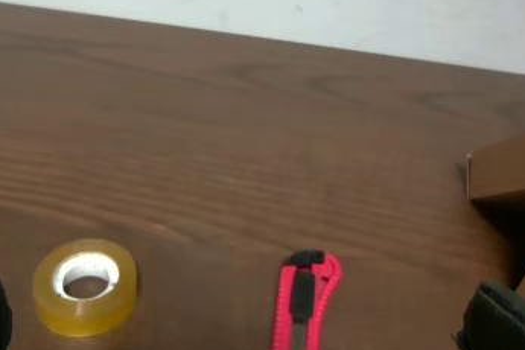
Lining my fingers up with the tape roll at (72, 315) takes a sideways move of 84 millimeters left.
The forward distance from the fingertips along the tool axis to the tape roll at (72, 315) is 119 millimeters.
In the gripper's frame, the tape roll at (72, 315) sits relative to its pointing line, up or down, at 127 millimeters down.
